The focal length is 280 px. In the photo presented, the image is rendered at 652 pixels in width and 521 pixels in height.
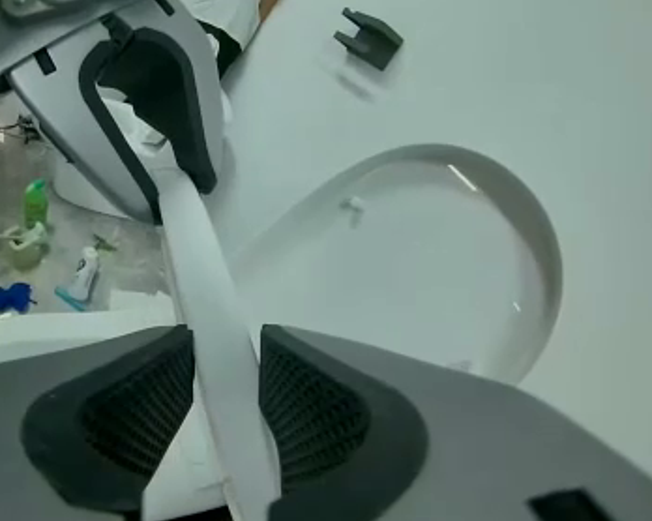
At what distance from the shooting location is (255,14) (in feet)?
3.14

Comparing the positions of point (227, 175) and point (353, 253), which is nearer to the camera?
point (353, 253)

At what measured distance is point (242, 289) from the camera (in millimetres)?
457

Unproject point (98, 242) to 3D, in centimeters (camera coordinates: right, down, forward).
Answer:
(-86.6, -2.9, 86.9)

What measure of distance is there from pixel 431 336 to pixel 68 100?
1.309 ft

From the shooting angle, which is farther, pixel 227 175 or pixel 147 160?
pixel 227 175

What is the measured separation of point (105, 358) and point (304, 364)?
0.06 metres

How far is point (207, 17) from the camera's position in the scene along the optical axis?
89.3cm

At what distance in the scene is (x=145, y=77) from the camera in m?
0.11

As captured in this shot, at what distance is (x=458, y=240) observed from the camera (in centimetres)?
35.3

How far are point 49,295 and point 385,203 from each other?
100.3 centimetres

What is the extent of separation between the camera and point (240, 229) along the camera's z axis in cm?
106.8

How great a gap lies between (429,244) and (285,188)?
24.85 inches

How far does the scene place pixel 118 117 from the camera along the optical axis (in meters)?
0.84

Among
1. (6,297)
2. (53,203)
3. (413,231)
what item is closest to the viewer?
(413,231)

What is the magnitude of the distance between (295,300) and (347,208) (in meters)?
0.17

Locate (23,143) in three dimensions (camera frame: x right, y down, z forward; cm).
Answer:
(-138.2, -48.5, 74.3)

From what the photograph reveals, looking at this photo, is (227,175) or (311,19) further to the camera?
(227,175)

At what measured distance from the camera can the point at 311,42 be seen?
82.4cm

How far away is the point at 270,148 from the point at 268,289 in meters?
0.68

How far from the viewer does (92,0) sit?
0.06m

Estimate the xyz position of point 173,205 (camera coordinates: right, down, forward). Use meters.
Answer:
(-0.070, -0.024, 0.116)

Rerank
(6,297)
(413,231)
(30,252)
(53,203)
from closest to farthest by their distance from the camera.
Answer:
(413,231), (6,297), (30,252), (53,203)
